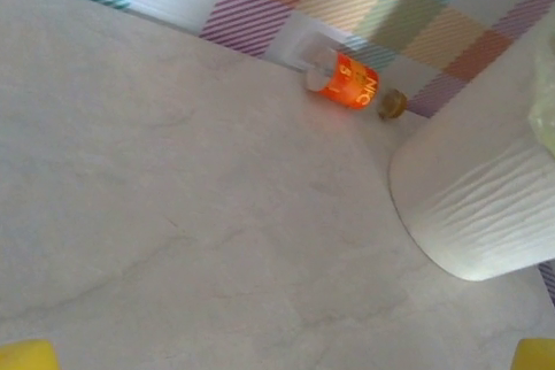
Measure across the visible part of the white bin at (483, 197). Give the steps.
Real size ≈ 21.4 cm
Opposite edges: (457, 95), (541, 261)
Size in pixels = sqrt((541 - 457)^2 + (261 - 95)^2) = 186 px
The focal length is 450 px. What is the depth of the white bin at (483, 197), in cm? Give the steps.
Depth = focal length * real size / size in pixels = 450 * 21.4 / 186 = 51.8 cm
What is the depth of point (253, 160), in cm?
49.3
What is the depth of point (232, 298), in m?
0.400
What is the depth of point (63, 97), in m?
0.408
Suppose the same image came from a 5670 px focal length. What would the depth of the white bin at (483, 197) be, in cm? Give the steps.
Depth = focal length * real size / size in pixels = 5670 * 21.4 / 186 = 652.4 cm
